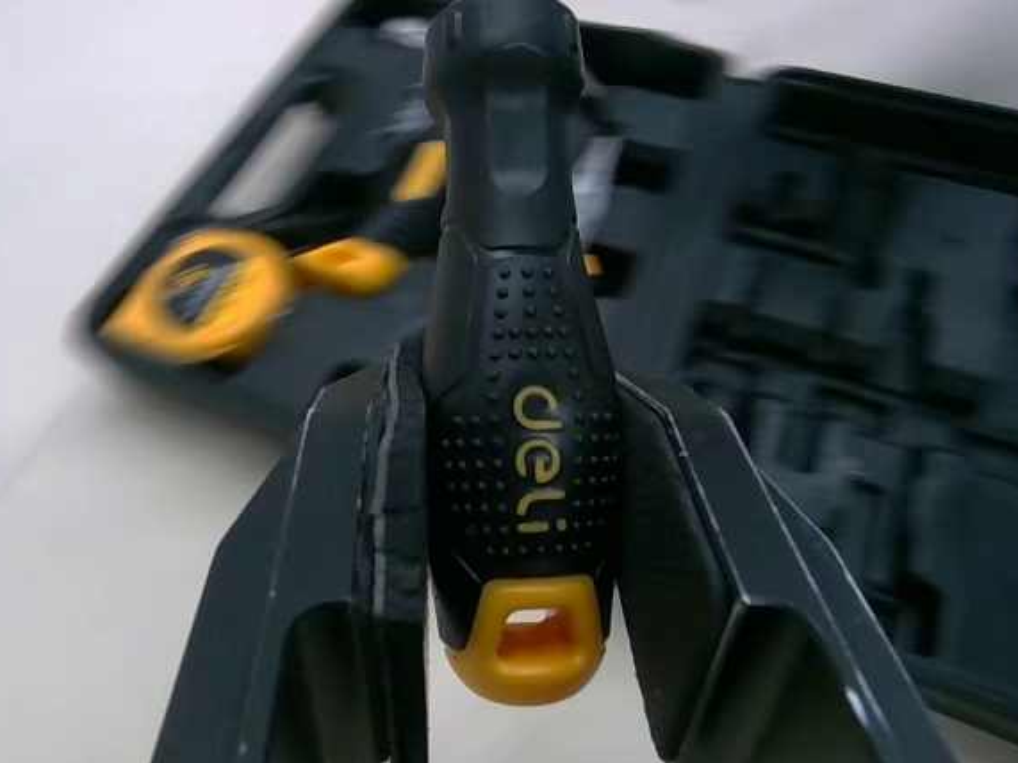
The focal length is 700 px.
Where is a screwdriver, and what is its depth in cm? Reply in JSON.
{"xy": [519, 378], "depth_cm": 7.7}
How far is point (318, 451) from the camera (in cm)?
6.7
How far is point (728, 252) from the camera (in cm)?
28.0
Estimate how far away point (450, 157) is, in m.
0.090
